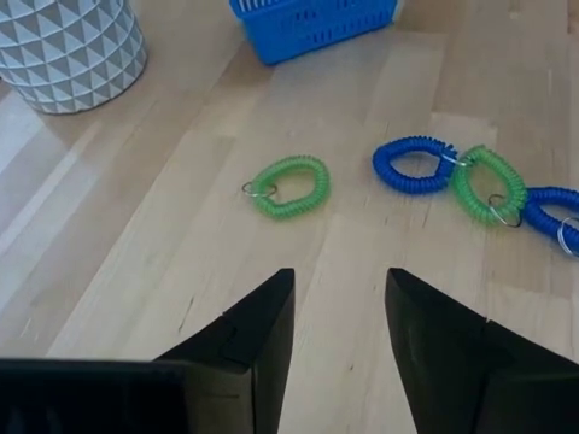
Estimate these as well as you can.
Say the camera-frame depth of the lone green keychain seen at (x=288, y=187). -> 27.9 centimetres
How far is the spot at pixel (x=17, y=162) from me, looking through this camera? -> 33.8 centimetres
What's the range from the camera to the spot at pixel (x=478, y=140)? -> 27.6 centimetres
